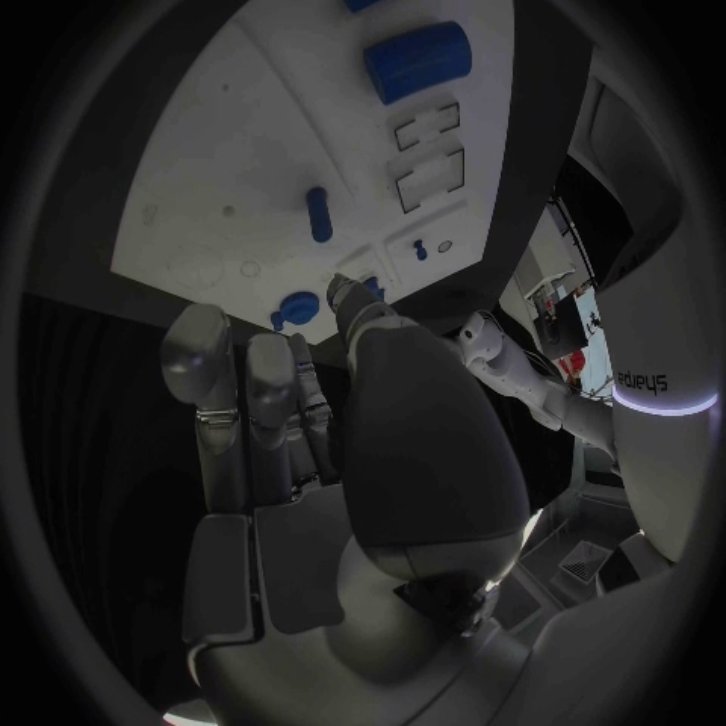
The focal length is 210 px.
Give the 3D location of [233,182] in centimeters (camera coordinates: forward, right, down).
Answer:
(10.9, -9.0, -10.4)

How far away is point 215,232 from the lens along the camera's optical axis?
0.14 m

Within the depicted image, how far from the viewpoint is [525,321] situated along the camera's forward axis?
1.34 m

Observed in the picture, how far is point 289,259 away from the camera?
213 mm

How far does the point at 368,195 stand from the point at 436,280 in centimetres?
22.6

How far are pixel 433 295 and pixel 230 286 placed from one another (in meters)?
0.38

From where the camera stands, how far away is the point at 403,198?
163mm

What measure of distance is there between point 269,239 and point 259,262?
3.9 centimetres

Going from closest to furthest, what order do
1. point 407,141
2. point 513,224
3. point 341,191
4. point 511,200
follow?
point 407,141 < point 341,191 < point 511,200 < point 513,224

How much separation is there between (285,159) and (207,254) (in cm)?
11.7

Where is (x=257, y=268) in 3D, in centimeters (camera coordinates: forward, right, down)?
(21.0, -11.6, -8.7)

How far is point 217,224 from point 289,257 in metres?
0.09

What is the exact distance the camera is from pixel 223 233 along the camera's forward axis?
5.54 inches

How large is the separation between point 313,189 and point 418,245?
0.15 m

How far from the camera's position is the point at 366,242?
0.23m

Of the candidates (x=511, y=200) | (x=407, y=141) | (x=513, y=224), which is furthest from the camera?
(x=513, y=224)

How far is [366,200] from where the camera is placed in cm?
17.9

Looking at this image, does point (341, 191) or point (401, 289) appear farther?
point (401, 289)

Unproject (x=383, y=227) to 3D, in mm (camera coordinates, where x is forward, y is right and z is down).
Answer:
(217, 30, -126)

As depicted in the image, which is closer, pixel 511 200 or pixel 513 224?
pixel 511 200

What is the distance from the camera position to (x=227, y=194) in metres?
0.11

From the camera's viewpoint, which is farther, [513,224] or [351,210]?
[513,224]

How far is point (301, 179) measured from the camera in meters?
0.13
